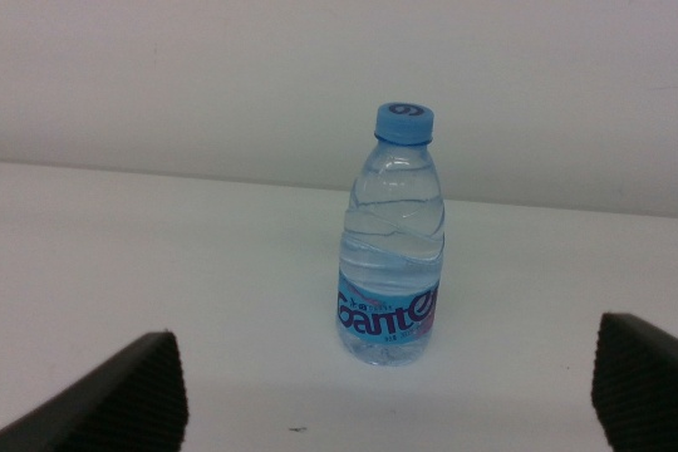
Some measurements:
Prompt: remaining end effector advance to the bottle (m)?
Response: ~0.208 m

